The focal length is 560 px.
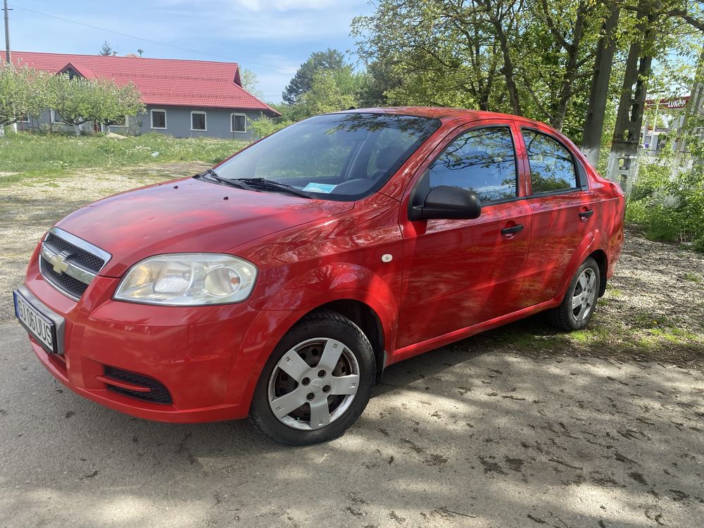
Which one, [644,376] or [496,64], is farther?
[496,64]

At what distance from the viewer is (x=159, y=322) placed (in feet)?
7.42

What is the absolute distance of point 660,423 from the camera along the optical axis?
3.20 metres

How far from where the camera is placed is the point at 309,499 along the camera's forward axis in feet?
7.78

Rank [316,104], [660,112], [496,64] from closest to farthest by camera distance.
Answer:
[660,112] < [496,64] < [316,104]

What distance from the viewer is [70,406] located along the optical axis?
3006mm

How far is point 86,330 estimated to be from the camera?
2.36 metres

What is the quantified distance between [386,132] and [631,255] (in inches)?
215

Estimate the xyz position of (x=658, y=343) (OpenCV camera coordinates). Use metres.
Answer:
(2.44, 0.64, 4.47)

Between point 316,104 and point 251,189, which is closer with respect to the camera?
point 251,189

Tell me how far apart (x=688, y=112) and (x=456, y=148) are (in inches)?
309

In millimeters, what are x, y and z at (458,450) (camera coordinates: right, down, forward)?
(531, 928, 2803)

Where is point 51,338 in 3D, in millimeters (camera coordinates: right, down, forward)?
(-1320, 326, 2473)

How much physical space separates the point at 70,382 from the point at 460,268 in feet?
6.86

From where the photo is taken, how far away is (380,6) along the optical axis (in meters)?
14.6

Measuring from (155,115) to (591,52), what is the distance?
38.3 meters

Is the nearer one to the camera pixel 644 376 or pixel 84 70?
pixel 644 376

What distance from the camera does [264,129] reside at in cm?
3534

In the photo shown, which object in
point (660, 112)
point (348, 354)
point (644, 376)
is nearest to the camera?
point (348, 354)

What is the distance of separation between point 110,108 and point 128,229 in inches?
1547

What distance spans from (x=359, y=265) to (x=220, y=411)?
92cm

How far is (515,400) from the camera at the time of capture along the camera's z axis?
3.38 metres

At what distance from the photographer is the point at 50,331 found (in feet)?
8.13
